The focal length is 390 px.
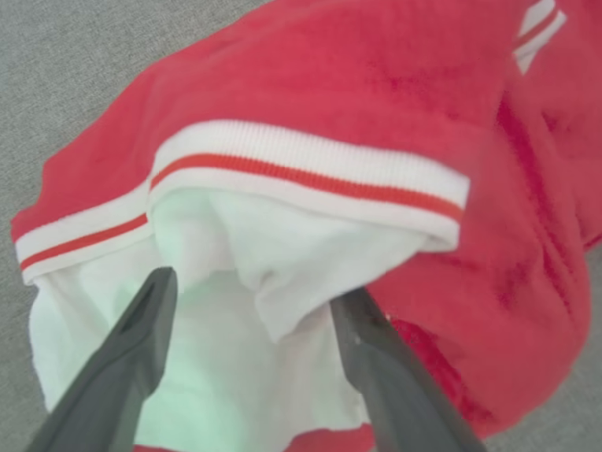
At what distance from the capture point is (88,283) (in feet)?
0.440

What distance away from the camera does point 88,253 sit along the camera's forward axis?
0.134 meters

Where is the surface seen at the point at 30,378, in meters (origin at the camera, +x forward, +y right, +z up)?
(0.149, -0.113, -0.064)

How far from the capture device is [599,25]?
17.2 centimetres

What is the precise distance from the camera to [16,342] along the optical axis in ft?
0.495

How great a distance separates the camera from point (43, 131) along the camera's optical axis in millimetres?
167

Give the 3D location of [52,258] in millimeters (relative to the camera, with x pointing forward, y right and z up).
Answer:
(134, -92, -12)

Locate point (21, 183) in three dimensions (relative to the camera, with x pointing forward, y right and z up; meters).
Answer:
(0.163, -0.129, 0.020)

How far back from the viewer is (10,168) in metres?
0.164

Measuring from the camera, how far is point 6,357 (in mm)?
150

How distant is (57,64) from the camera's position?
174 mm

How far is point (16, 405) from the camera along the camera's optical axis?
0.486 feet

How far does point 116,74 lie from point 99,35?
2.6 cm

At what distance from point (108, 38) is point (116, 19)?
0.039ft
